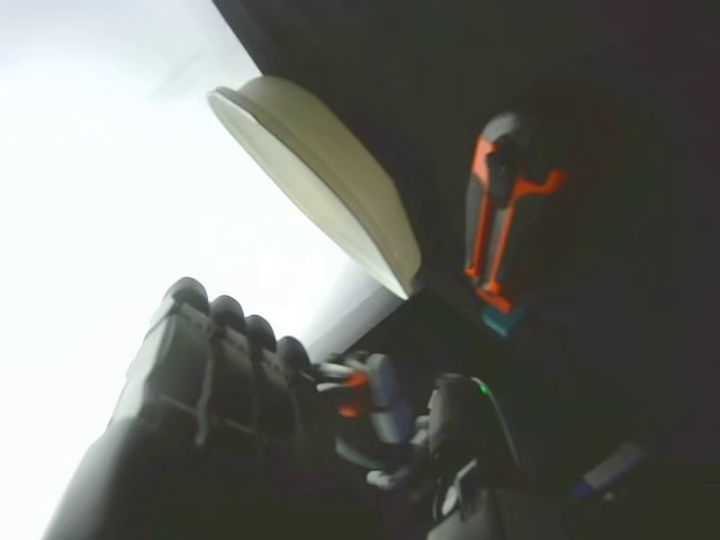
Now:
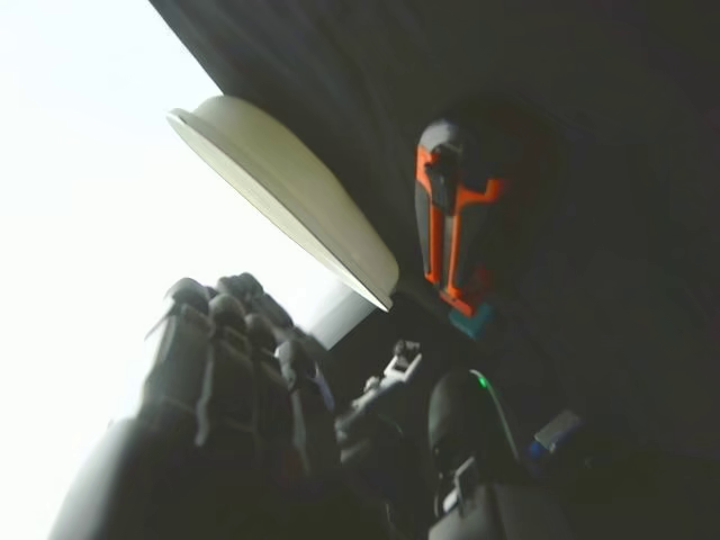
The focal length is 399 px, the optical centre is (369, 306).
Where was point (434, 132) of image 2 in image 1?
[499, 123]
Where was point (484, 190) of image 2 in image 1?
[543, 182]
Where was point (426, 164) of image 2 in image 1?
[488, 154]
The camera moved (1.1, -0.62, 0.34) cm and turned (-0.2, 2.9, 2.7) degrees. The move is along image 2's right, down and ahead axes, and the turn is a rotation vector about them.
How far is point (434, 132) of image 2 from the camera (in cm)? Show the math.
In image 1: (499, 123)
Lens distortion: too large to triangulate
Estimated depth ≈ 12.0 cm
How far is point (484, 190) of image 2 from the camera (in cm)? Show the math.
In image 1: (543, 182)
Lens distortion: small
With the camera's turn undone = (543, 182) rotated by (0.2, -2.9, -2.7) degrees = (514, 176)
Parallax in x = 514 − 484 = 30 px
Pixels from centre = 514 − 369 = 145 px
Depth = (focal length × move right − pixels from centre × move ahead) ÷ parallax = (399 × 1.1 − 145 × 0.34) ÷ 30 = (438.9 − 49.3) ÷ 30 = 389.6 ÷ 30 = 13.0 cm
